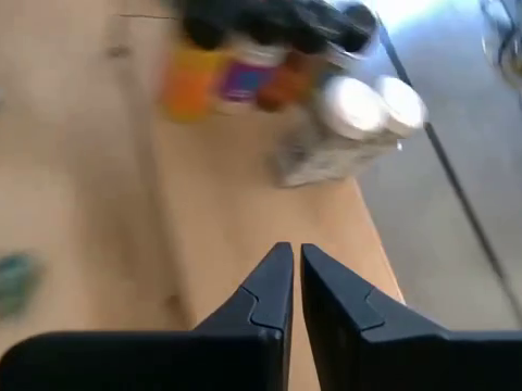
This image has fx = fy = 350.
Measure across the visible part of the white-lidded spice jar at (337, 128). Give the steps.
Real size ≈ 12.1 cm
Endpoints: (277, 167), (399, 89)
Size in pixels = √((399 - 277)² + (167 - 89)²) = 145 px
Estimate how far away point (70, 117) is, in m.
0.320
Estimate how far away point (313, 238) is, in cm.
32.3
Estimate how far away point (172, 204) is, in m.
0.282
